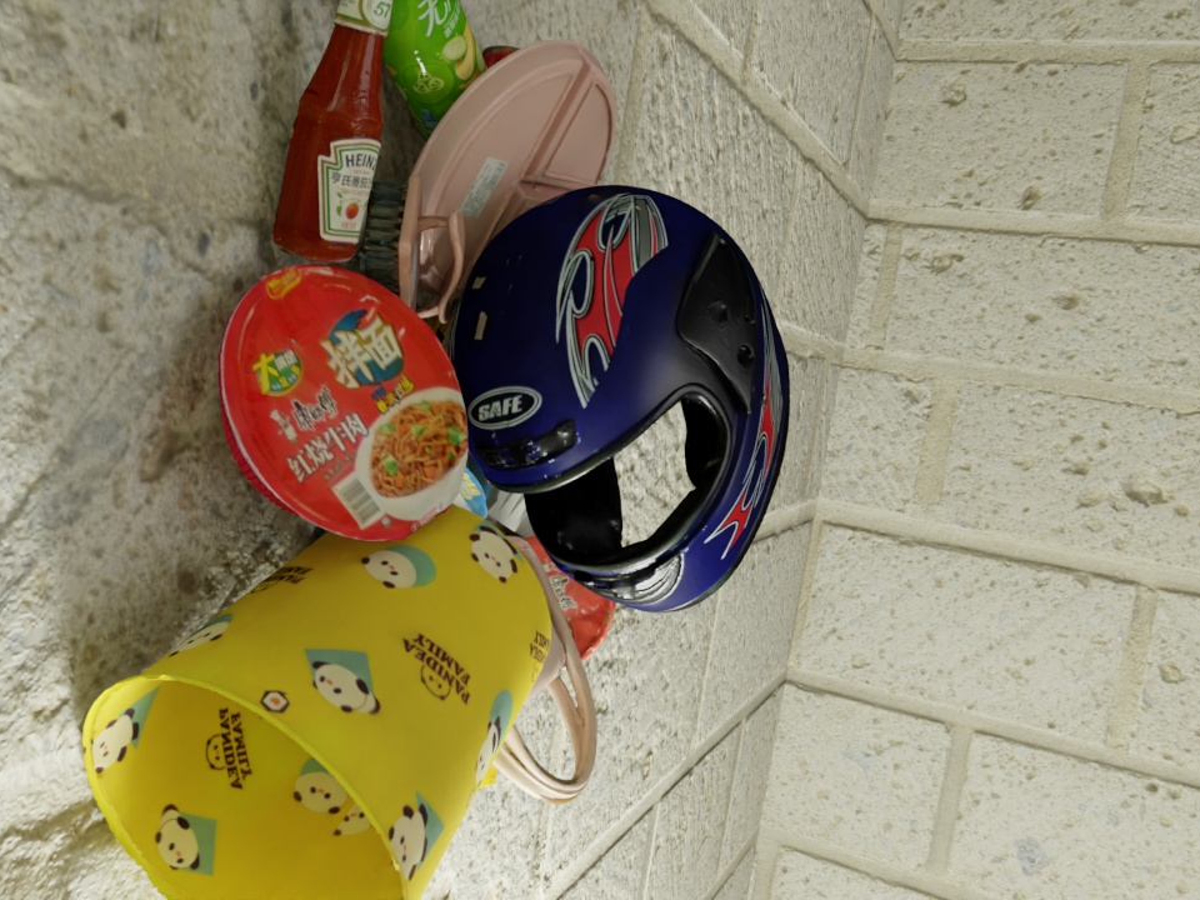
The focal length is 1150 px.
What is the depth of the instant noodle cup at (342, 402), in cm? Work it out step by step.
Opposite edges: (342, 268), (344, 537)
Real size ≈ 18.0 cm
Size in pixels = √((344 − 342)² + (537 − 268)²) = 269 px
Distance = focal length × real size / size in pixels = 1150 × 18.0 / 269 = 77.0 cm
